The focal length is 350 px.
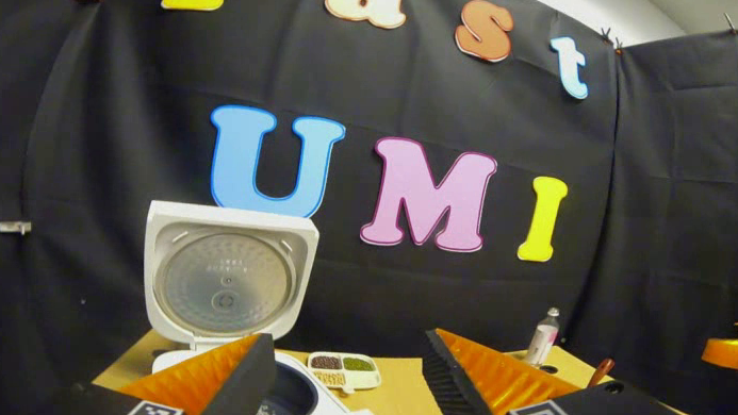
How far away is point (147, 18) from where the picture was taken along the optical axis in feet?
2.16

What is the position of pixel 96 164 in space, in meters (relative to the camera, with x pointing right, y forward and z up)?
(-0.691, 0.657, 0.110)

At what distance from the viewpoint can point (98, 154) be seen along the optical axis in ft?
2.16

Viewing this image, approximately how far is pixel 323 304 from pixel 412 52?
812 mm

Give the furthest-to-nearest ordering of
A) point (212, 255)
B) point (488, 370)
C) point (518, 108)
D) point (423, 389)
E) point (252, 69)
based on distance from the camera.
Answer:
point (518, 108)
point (252, 69)
point (423, 389)
point (212, 255)
point (488, 370)

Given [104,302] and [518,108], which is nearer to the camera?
[104,302]

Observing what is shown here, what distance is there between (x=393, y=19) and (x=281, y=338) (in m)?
1.06

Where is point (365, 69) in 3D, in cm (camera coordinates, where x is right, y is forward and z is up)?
(-0.4, 83.9, 41.6)

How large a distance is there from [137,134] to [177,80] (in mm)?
188

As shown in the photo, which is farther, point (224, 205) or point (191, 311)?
point (224, 205)

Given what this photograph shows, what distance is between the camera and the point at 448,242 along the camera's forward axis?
2.818 feet

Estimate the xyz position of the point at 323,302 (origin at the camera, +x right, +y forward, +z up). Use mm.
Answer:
(-113, 828, -276)

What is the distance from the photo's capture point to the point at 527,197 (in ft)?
3.00

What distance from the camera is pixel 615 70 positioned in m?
1.02

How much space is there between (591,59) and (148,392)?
1.48 meters

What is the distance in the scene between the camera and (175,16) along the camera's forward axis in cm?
68.2

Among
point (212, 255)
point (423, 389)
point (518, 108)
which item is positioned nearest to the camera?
point (212, 255)

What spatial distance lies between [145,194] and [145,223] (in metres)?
0.09

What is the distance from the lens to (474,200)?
0.87 metres

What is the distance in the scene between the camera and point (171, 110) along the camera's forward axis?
715mm

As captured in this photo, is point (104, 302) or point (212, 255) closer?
point (212, 255)

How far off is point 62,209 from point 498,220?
1182 mm

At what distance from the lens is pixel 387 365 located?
75.2 centimetres
